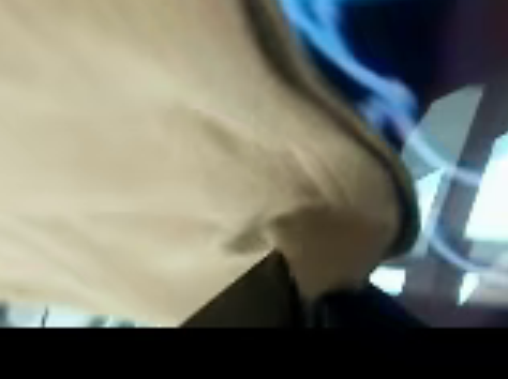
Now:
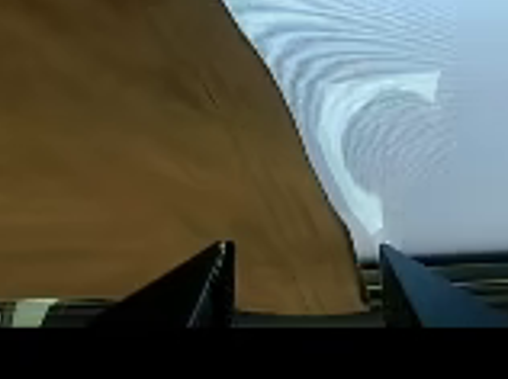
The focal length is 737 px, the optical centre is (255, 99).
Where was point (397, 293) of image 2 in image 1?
on the gripper
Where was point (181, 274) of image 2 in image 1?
on the gripper
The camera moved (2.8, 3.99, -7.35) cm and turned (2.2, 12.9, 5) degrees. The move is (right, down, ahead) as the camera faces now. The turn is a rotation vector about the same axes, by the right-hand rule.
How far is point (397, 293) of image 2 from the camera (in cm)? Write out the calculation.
Same point in image 1: it moves with the camera, so can't triangulate
Estimated depth ~ 17.4 cm
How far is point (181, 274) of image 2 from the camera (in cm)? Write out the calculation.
Same point in image 1: it moves with the camera, so can't triangulate
Estimated depth ~ 16.6 cm
